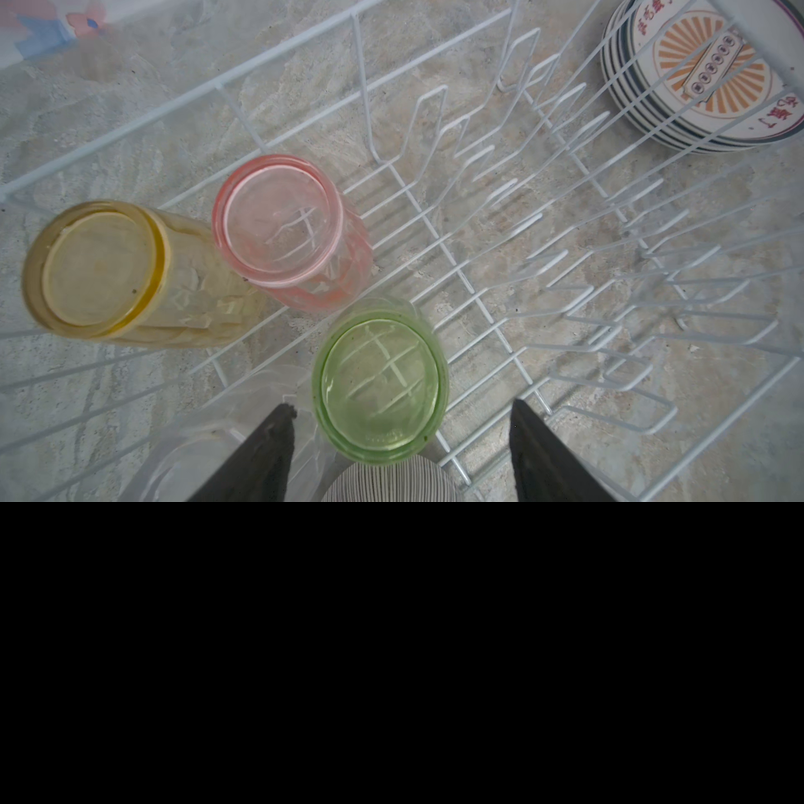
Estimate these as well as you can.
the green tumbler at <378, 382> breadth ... 6.2 cm
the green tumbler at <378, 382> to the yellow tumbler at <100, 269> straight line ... 14.0 cm
